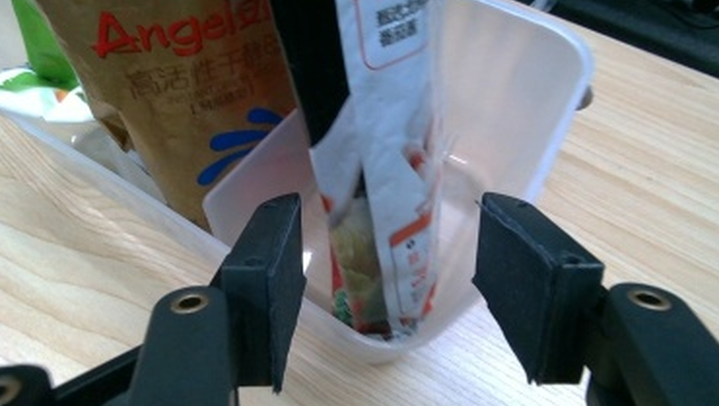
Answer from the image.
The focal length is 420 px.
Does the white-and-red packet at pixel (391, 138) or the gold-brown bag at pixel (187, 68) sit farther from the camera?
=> The gold-brown bag.
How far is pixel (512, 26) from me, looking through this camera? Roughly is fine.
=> 175 millimeters.
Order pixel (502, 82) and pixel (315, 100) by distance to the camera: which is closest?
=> Pixel (315, 100).
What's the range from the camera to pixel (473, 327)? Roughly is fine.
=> 194 millimeters.
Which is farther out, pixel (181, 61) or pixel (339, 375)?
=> Pixel (339, 375).
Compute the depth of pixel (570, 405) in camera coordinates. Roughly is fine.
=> 178 millimeters.
